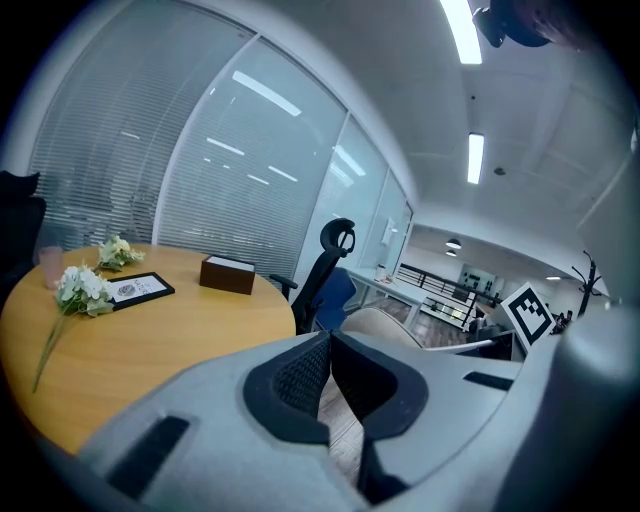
- For this image, determine the depth of the case @ (227,277). Tell me briefly.
- Relative to the camera, the case @ (227,277) sits at a depth of 19.7 inches.
- For this image, is the point at (422,340) less than 40 inches away from the camera?
- No.
- From where the camera sits, does the point at (205,302) lie nearer than the point at (379,332)?
- No.
